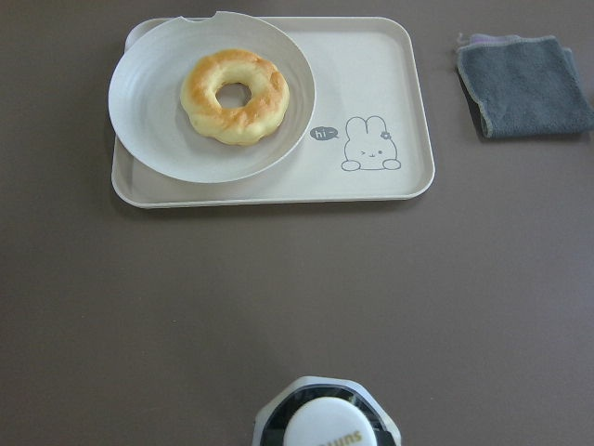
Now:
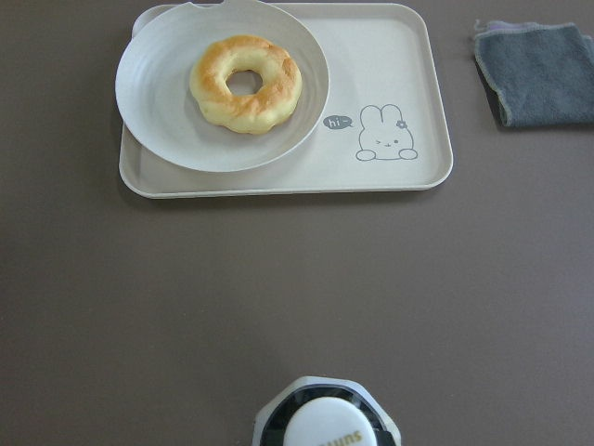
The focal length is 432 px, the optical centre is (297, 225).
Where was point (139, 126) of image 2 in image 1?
[131, 138]
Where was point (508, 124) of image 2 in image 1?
[488, 134]
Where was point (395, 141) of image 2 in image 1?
[380, 152]
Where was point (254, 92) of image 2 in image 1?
[243, 105]
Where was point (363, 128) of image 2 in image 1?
[348, 139]
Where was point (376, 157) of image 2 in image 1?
[361, 167]
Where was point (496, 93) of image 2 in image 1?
[477, 105]
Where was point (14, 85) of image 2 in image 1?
[10, 98]
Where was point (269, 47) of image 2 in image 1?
[257, 61]
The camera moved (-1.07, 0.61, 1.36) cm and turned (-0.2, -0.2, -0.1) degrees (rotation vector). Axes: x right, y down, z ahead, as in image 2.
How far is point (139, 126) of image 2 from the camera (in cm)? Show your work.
Same point in image 1: (131, 138)
Lens distortion: small
With the camera's turn undone = (131, 138) rotated by (0.2, 0.2, 0.1) degrees = (133, 136)
Parallax in y = 136 - 126 = 10 px
Pixels from centre = 136 - 225 = -89 px
Depth = (focal length · move down - pixels from centre · move ahead) / parallax = (432 · 0.61 - (-89) · 1.36) / 10 = (263.52 - (-121.04)) / 10 = 384.56 / 10 = 38.5 cm
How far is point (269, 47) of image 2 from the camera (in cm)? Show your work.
Same point in image 1: (257, 61)
Lens distortion: small
With the camera's turn undone = (257, 61) rotated by (0.2, 0.2, 0.1) degrees = (259, 59)
Parallax in y = 59 - 47 = 12 px
Pixels from centre = 59 - 225 = -166 px
Depth = (focal length · move down - pixels from centre · move ahead) / parallax = (432 · 0.61 - (-166) · 1.36) / 12 = (263.52 - (-225.76)) / 12 = 489.28 / 12 = 40.8 cm
